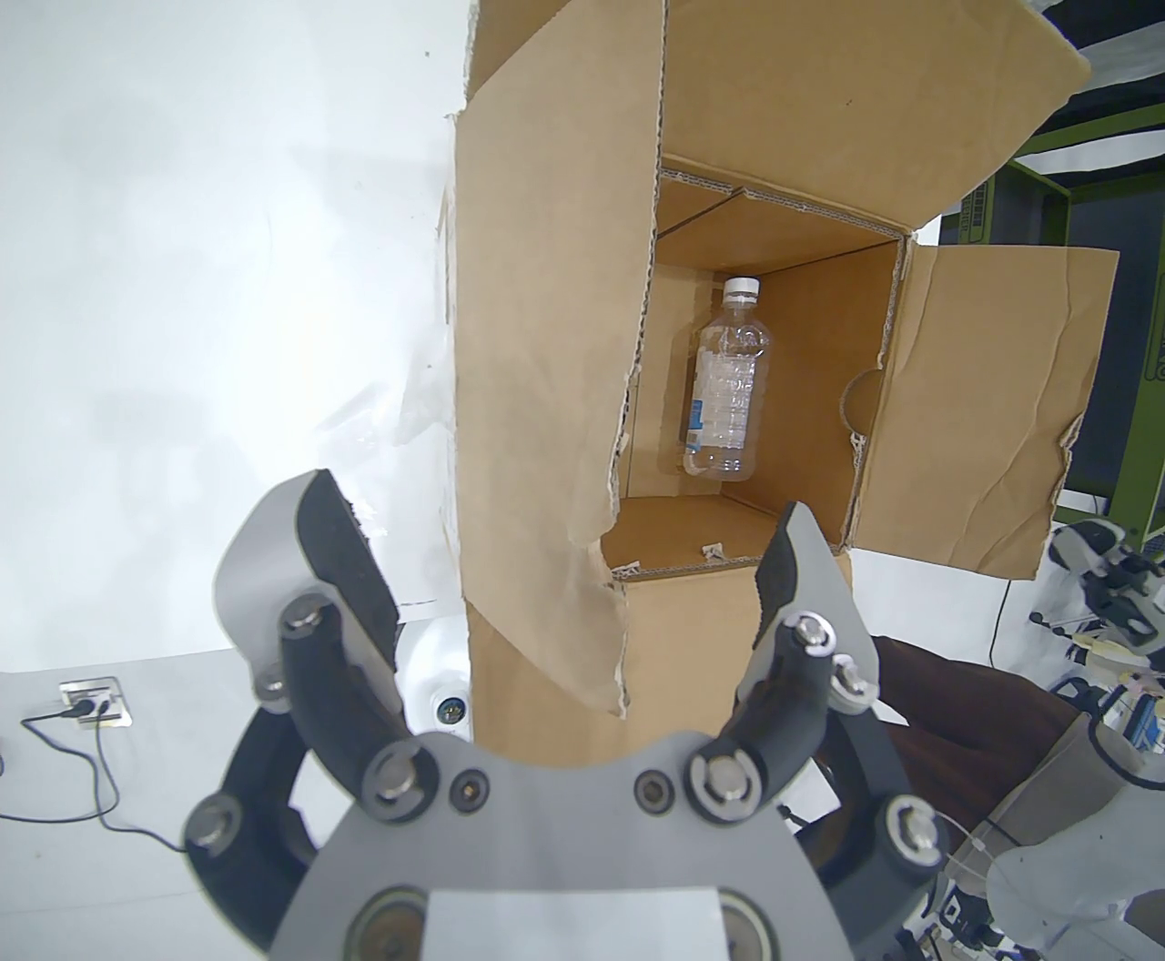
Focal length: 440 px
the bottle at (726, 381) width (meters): 0.070
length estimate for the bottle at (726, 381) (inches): 7.4
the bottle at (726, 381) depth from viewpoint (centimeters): 39.1
